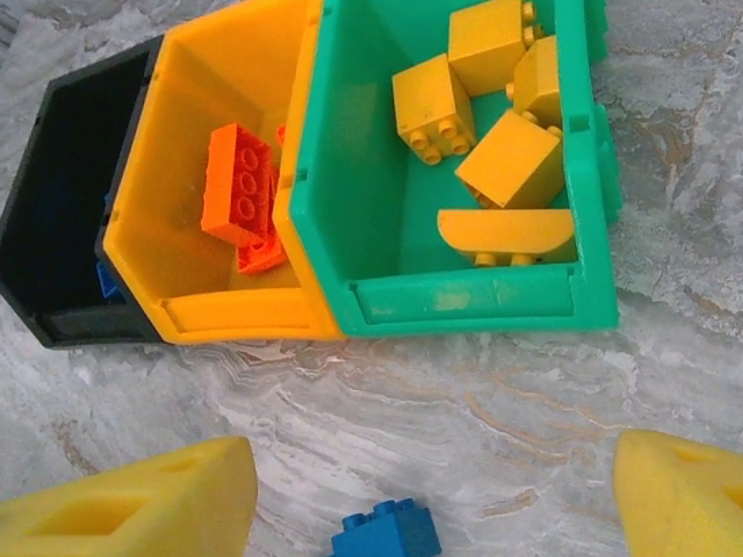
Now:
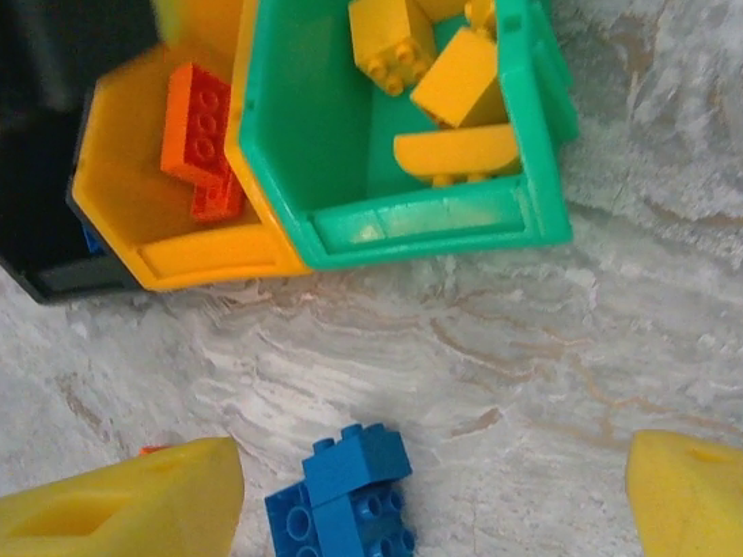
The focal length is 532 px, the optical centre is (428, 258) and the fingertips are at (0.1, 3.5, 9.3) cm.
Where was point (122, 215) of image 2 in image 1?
[151, 268]
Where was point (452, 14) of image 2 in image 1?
[491, 91]
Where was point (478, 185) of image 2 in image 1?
[529, 268]
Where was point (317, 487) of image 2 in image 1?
out of view
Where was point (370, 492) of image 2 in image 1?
out of view
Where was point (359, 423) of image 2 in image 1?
[392, 499]
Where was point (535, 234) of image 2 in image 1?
[584, 320]
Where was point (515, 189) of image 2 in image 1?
[567, 276]
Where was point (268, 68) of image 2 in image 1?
[321, 138]
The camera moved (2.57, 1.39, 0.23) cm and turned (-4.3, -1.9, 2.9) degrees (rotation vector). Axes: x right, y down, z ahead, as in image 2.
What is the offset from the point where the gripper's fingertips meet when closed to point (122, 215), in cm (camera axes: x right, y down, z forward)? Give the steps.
Same point in image 1: (151, 268)
Lens distortion: small
Without the rotation = (151, 268) rotated by (4.3, 1.9, -2.9) degrees = (173, 242)
Shift in x = 173 - 122 = 51 px
Pixels from centre = 173 - 428 = -255 px
Depth = (focal length · move right - pixels from centre · move ahead) / shift = (532 · 2.57 - (-255) · 0.23) / 51 = (1367.24 - (-58.65)) / 51 = 1425.89 / 51 = 28.0 cm
Right of the camera = (x - centre x) · depth / focal length = (122 - 428) · 28.0 / 532 = -16.1 cm
Down from the camera = (y - centre y) · depth / focal length = (215 - 258) · 28.0 / 532 = -2.3 cm
Offset = (right, down, depth) - fingertips = (-16.1, -2.3, 28.0) - (0.1, 3.5, 9.3) = (-16.2, -5.8, 18.7) cm
Between the fingers? no
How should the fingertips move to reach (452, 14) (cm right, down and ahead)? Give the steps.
Same point in image 1: (491, 91)
Lens distortion: small
Without the rotation = (491, 91) rotated by (4.3, 1.9, -2.9) degrees = (501, 42)
Shift in x = 501 - 452 = 49 px
Pixels from centre = 501 - 428 = 73 px
Depth = (focal length · move right - pixels from centre · move ahead) / shift = (532 · 2.57 - 73 · 0.23) / 49 = (1367.24 - 16.79) / 49 = 1350.45 / 49 = 27.6 cm
Right of the camera ≈ 1.3 cm
Down from the camera ≈ -12.8 cm
Offset = (right, down, depth) - fingertips = (1.3, -12.8, 27.6) - (0.1, 3.5, 9.3) = (1.2, -16.3, 18.3) cm
Between the fingers? no
